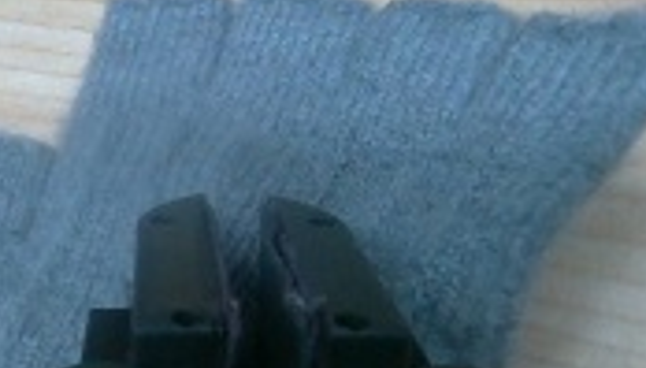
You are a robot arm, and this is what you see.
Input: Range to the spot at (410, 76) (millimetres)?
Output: 109 millimetres
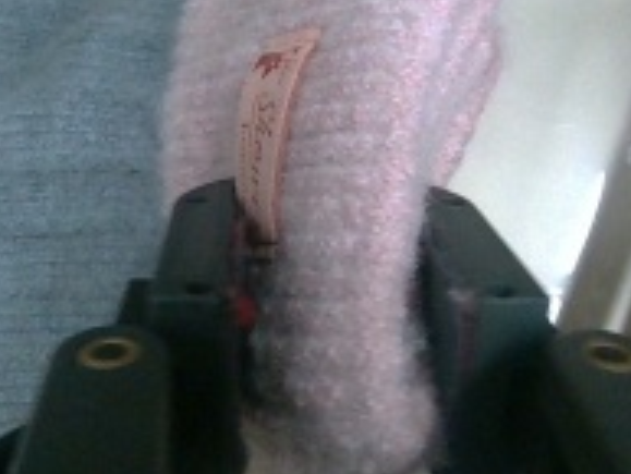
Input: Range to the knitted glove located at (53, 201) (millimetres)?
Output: 116 millimetres
